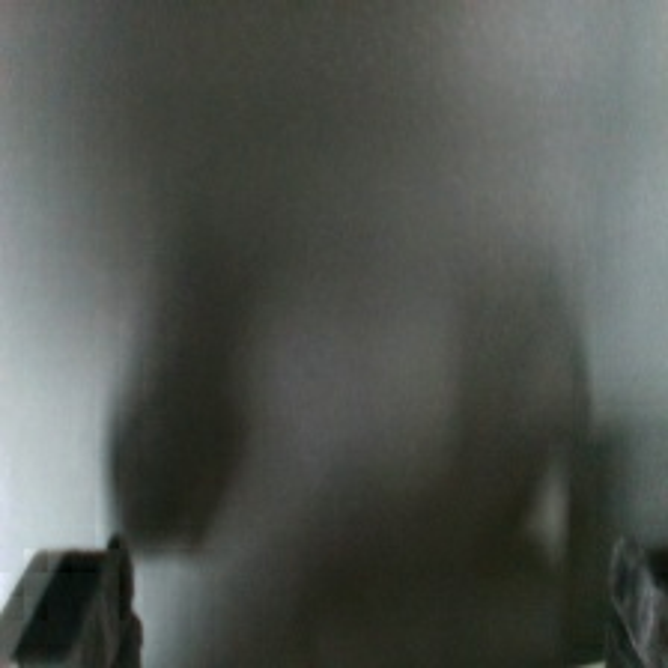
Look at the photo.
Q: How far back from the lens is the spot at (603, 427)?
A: approx. 3.6 inches
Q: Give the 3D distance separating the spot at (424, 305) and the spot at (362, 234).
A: approx. 0.5 inches
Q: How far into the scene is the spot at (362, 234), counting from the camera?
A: approx. 3.2 inches
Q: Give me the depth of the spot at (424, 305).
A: approx. 3.4 inches
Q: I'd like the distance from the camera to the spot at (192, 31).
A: approx. 2.9 inches
